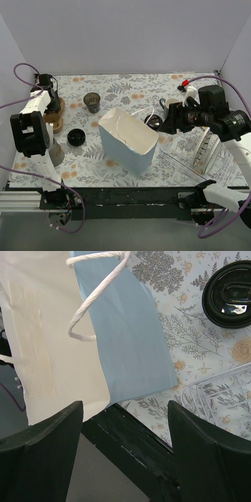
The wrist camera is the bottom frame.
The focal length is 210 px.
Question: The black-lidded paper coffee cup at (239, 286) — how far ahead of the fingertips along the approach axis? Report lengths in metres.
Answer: 0.186 m.

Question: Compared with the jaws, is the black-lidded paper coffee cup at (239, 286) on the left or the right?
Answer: Right.

